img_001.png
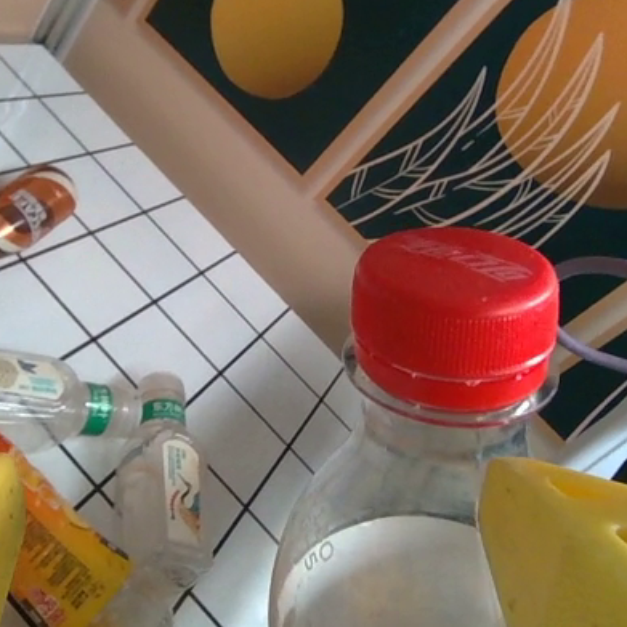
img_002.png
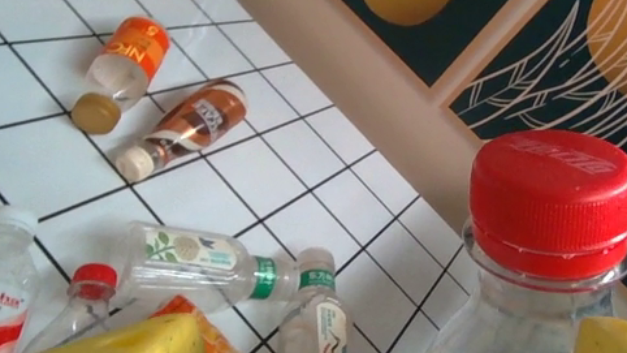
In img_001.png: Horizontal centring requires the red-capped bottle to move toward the left.
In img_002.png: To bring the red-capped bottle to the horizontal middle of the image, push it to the left.
